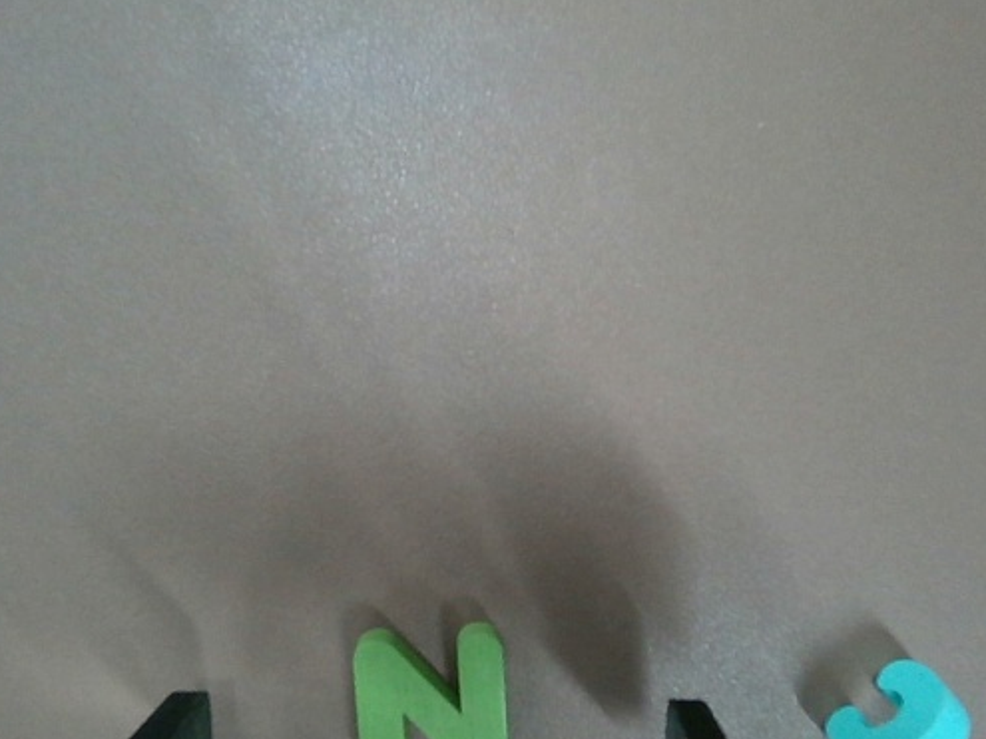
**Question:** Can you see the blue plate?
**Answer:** No

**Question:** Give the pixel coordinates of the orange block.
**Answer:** I can't answer that: there isn't an orange block in the photo.

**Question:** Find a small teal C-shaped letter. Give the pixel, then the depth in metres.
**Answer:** <899, 724>, 0.147m

